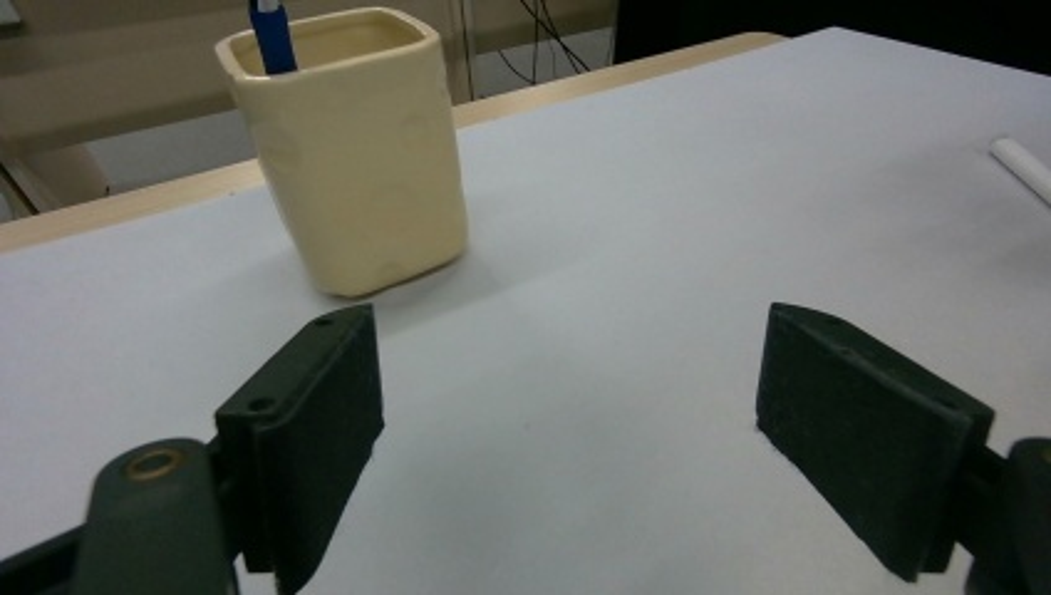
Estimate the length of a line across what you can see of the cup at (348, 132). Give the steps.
Real size ~ 8.2 cm
Edge pixels: (261, 167), (448, 93)
Size in pixels = sqrt((448 - 261)**2 + (167 - 93)**2) = 201 px
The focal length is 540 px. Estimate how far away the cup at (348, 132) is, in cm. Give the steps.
Depth = focal length * real size / size in pixels = 540 * 8.2 / 201 = 22.0 cm
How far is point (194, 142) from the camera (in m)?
1.976
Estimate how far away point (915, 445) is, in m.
0.068
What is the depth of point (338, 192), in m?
0.223
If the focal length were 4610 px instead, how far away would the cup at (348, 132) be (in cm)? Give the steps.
Depth = focal length * real size / size in pixels = 4610 * 8.2 / 201 = 188.1 cm
